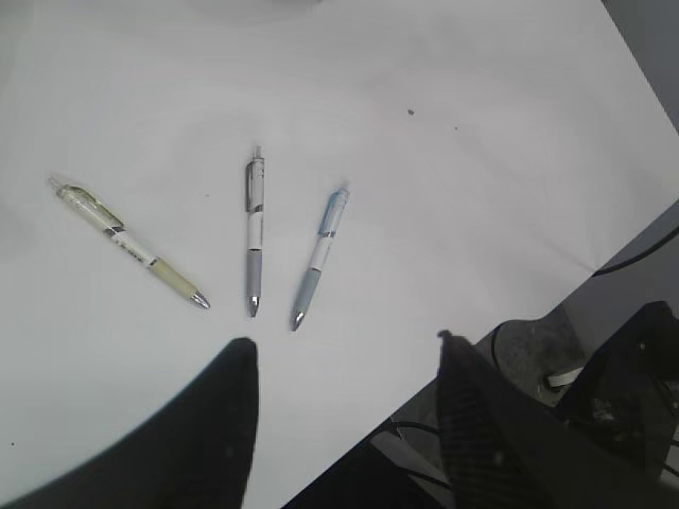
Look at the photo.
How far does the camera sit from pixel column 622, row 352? Around 551 millimetres.
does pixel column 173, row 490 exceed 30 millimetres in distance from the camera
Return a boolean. true
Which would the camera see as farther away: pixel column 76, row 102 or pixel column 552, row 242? Pixel column 552, row 242 sits farther back.
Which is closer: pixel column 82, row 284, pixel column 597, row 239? I'd say pixel column 82, row 284.
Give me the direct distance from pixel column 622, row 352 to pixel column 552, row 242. Around 134 millimetres, point to point.
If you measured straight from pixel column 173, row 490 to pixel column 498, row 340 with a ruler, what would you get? The distance is about 1430 millimetres.
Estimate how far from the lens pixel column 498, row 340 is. Somewhere near 1402 millimetres.
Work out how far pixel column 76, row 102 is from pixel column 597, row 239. About 562 millimetres, straight-line.
